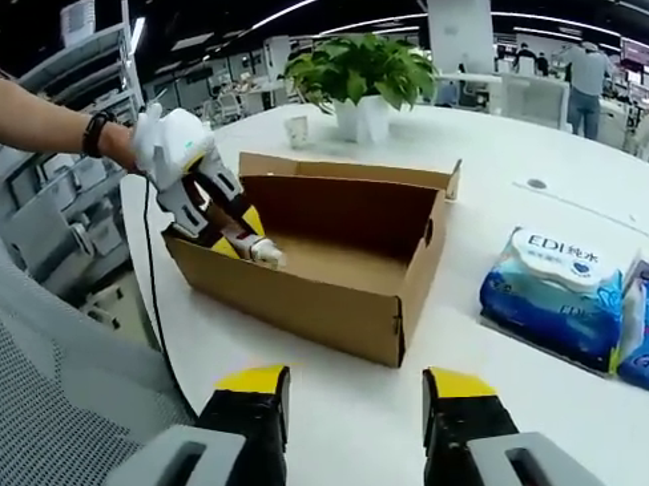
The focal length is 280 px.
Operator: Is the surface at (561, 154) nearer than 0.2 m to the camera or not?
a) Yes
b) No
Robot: b) No
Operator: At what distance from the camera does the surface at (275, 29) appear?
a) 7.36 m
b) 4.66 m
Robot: b) 4.66 m
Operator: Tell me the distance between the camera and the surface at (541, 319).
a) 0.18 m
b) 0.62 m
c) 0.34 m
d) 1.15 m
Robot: a) 0.18 m
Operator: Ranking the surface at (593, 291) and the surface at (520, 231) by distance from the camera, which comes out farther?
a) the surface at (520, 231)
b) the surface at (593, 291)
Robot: a) the surface at (520, 231)
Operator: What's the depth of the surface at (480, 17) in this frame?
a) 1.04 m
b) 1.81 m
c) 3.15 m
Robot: c) 3.15 m
